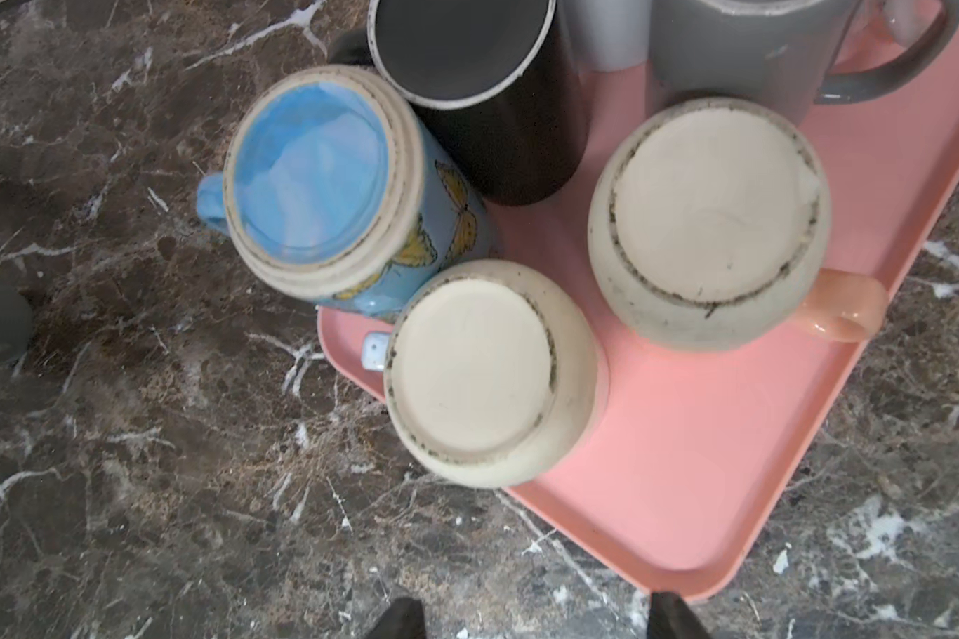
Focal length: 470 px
**Question:** If the cream mug near <713, 201> were slid straight up to the top edge of the photo, would it still be in the right half?
**Answer:** yes

**Question:** Taking min over x of the image's centre point and the cream mug near <713, 201>, which would be picked, the centre or the object?
**Answer:** the centre

**Question:** For someone behind the camera facing the same way, is the grey mug near <745, 49> on their left-hand side?
**Answer:** no

